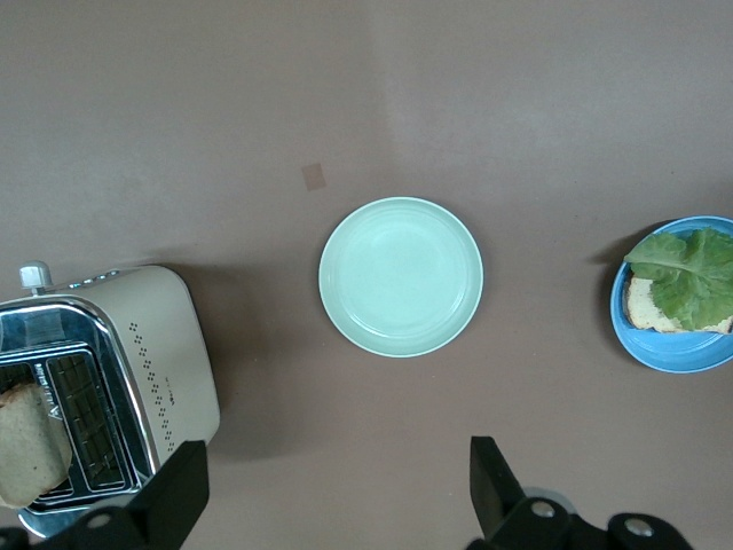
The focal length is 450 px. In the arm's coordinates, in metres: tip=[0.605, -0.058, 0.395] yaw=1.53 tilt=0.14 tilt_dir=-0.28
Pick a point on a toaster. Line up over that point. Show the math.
Toaster: at (160, 354)
Where the gripper would land: (372, 258)
Error right in the picture ≈ -0.220 m
Error up in the picture ≈ -0.079 m
Picture right, in the arm's axes = (cos(yaw), sin(yaw)) = (cos(1.53), sin(1.53)) = (0.041, 0.999)
Picture up, in the arm's axes = (-sin(yaw), cos(yaw)) = (-0.999, 0.041)
Move = error right * picture right + error up * picture up = -0.220 * (0.041, 0.999) + (-0.079) * (-0.999, 0.041) = (0.070, -0.223) m
Goal = tip + move = (0.605, -0.058) + (0.070, -0.223) = (0.675, -0.281) m
Distance to move = sqrt(0.070^2 + (-0.223)^2) = 0.234 m
Lined up already (within 0.02 m)? 0.234 >= 0.02, so no
